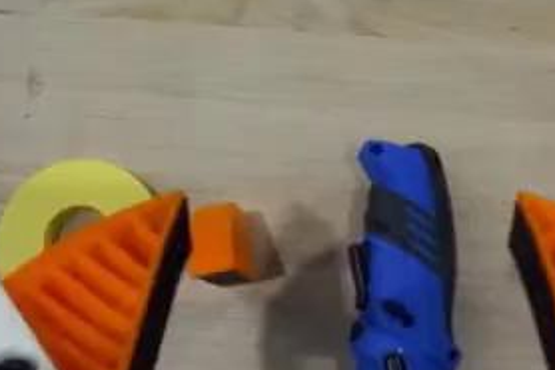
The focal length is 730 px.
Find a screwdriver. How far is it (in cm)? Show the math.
Pixel: (402, 339)
Edges: (350, 339), (451, 336)
Apparent size = √((451 − 350)² + (339 − 336)²) = 101 px
Physical size ≈ 5.0 cm
Distance from the camera = focal length × physical size / apparent size = 730 × 5.0 / 101 = 36.1 cm
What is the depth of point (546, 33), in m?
0.431
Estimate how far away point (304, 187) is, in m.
0.412
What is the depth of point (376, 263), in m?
0.370
